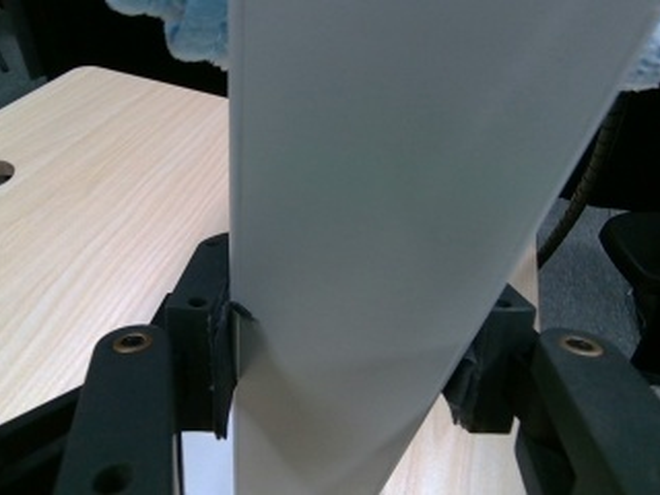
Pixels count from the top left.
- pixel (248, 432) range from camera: 4.2 inches
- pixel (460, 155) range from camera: 2.3 inches
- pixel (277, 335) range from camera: 3.3 inches
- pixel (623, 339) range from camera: 46.7 inches
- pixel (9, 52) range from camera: 70.5 inches
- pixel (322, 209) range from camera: 2.6 inches
